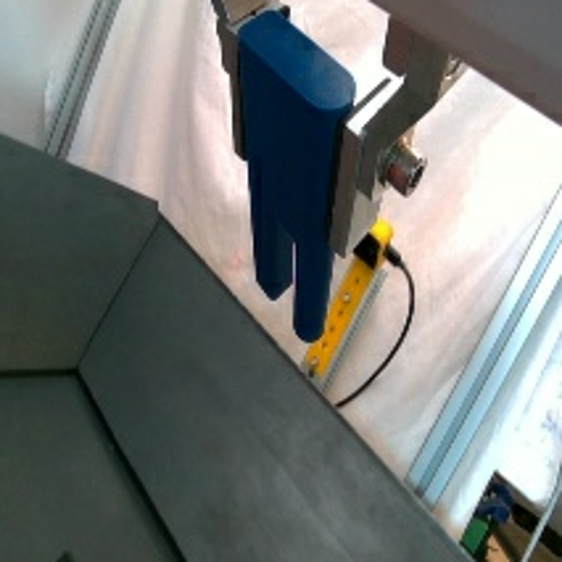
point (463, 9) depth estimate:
6.9 cm
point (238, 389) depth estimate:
50.6 cm
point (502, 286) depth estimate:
51.0 cm
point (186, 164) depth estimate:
76.2 cm
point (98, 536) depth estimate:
38.3 cm
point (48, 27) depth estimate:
91.9 cm
